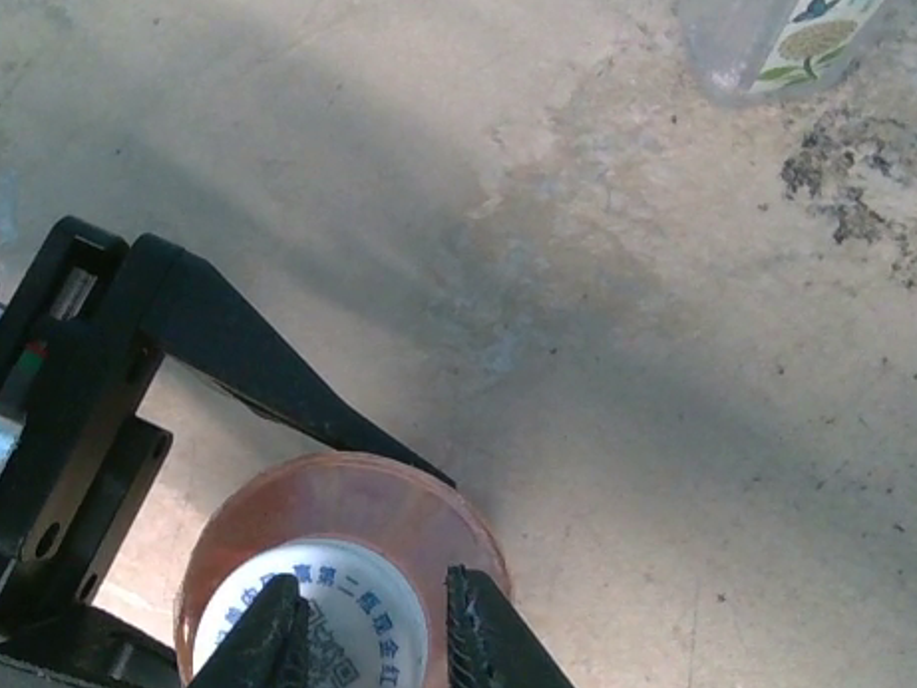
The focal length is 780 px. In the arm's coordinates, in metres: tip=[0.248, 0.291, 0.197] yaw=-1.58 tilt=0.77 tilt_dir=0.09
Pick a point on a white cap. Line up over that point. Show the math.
White cap: at (353, 651)
Spot straight below the gripper: (384, 612)
Offset right in the image ~ -0.004 m
Offset up in the image ~ -0.005 m
Image right, in the arm's axes = (cos(yaw), sin(yaw)) = (cos(-1.58), sin(-1.58)) = (-0.009, -1.000)
Image up, in the arm's axes = (-sin(yaw), cos(yaw)) = (1.000, -0.009)
Move = offset right * image right + offset up * image up = -0.004 * (-0.009, -1.000) + (-0.005) * (1.000, -0.009) = (-0.005, 0.004) m
Target = tip + move = (0.248, 0.291) + (-0.005, 0.004) = (0.243, 0.295) m
Length of the move = sqrt((-0.005)**2 + 0.004**2) = 0.006 m
Lined up before moving (within 0.02 m)? 0.006 < 0.02, so yes
